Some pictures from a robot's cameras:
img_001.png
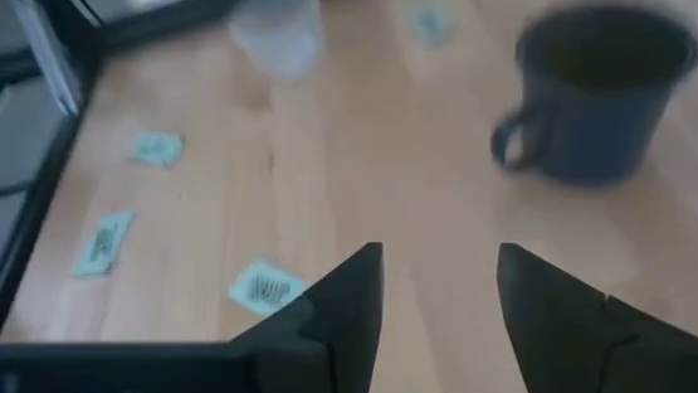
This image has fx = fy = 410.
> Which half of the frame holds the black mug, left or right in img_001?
right
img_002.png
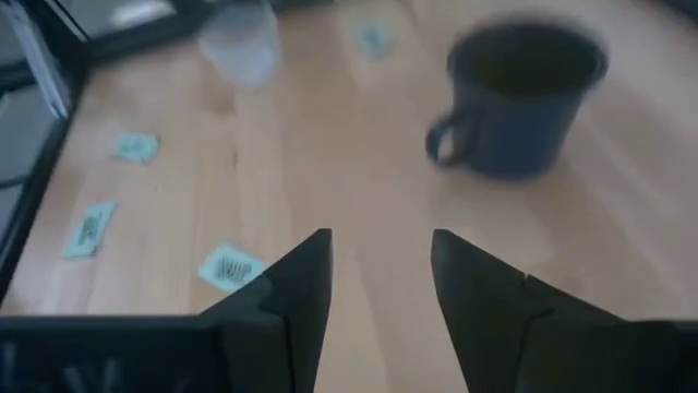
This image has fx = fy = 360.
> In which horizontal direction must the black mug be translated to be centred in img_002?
left
